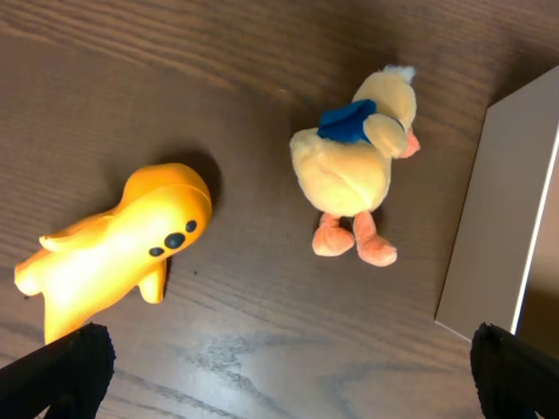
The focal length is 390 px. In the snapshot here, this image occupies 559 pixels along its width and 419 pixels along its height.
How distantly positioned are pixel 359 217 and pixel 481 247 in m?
0.087

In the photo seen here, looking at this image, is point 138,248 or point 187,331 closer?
point 138,248

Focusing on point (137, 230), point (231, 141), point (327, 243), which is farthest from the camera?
point (231, 141)

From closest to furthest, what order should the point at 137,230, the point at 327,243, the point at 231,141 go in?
the point at 137,230 → the point at 327,243 → the point at 231,141

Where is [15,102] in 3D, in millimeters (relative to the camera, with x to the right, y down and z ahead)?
(-219, -89, 320)

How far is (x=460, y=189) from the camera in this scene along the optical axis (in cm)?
31.6

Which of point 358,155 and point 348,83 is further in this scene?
point 348,83

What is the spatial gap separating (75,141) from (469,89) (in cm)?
33.3

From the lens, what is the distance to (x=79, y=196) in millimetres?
315

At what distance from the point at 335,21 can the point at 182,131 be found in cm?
15.9

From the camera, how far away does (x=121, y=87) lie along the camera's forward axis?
0.321m

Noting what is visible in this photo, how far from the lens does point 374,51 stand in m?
0.323

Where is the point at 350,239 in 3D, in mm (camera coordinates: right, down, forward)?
(55, 23, 298)

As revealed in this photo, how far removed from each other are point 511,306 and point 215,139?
239mm

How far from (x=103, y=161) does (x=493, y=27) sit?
34.9 cm

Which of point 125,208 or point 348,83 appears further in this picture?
point 348,83

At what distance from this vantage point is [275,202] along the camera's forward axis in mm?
315

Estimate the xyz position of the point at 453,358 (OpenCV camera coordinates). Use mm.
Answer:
(142, 121, 308)

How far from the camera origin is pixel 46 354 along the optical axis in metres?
0.076

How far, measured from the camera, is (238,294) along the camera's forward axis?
1.019ft

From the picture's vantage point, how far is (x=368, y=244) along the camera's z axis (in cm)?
26.9

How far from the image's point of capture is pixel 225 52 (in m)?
0.323

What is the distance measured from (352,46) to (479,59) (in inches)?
4.30
